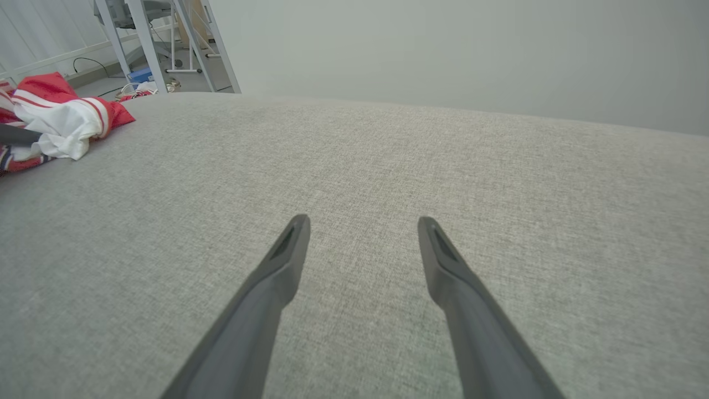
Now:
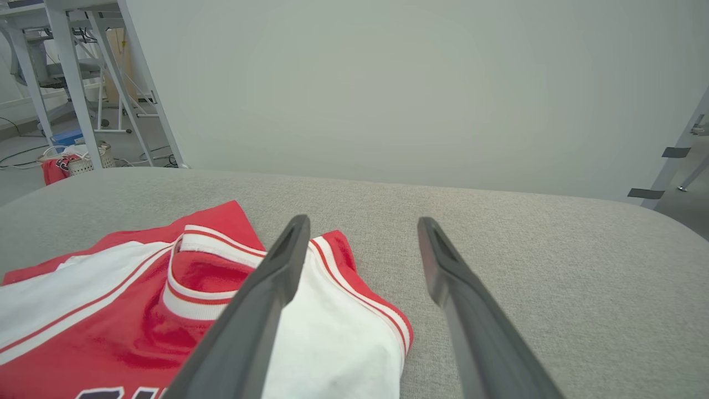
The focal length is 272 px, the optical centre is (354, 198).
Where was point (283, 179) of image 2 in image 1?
[355, 103]
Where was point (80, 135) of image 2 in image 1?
[150, 73]
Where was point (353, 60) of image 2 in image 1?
out of view
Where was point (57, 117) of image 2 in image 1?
[136, 58]
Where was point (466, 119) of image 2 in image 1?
[640, 23]
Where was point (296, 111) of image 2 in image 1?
[372, 18]
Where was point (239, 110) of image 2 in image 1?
[300, 23]
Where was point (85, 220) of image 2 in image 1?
[109, 146]
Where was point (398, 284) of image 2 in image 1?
[609, 305]
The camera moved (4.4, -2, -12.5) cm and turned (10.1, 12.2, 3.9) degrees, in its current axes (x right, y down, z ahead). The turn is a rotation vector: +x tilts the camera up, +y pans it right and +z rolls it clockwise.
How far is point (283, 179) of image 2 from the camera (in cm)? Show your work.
In image 1: (355, 103)
Lens distortion: small
With the camera's turn undone = (355, 103) rotated by (-10.1, -12.2, -3.9) degrees = (293, 155)
Disparity in y = 155 − 179 = -24 px
Pixels from centre = 155 − 198 = -43 px
Depth = (focal length × move down − pixels from centre × move ahead) ÷ disparity = (272 × (-2) − (-43) × (-12.5)) ÷ (-24) = (-544 − 537.5) ÷ (-24) = -1081.5 ÷ (-24) = 45.1 cm
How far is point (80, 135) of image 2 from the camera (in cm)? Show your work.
In image 1: (150, 73)
Lens distortion: too large to triangulate
Estimated depth ≈ 137.7 cm
